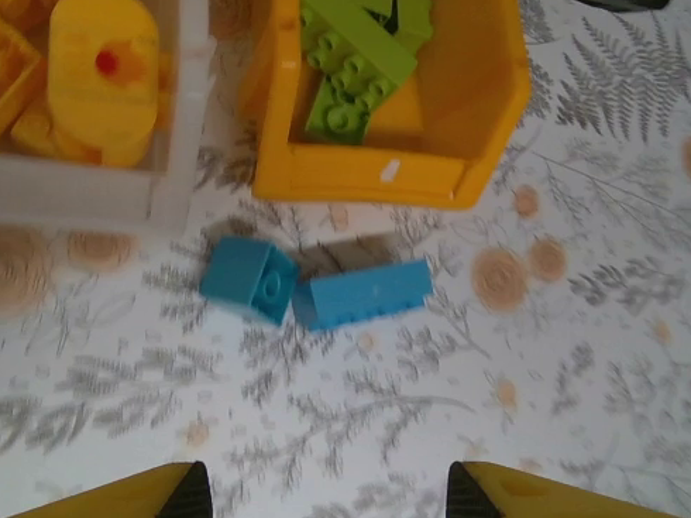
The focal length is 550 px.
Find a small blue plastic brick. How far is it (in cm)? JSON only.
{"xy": [250, 278], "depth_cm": 24.1}
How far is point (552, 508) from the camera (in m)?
0.07
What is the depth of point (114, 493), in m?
0.08
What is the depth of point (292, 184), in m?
0.25
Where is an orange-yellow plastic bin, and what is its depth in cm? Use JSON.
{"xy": [457, 92], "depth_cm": 28.5}
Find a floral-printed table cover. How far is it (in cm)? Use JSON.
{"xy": [585, 350], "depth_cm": 34.4}
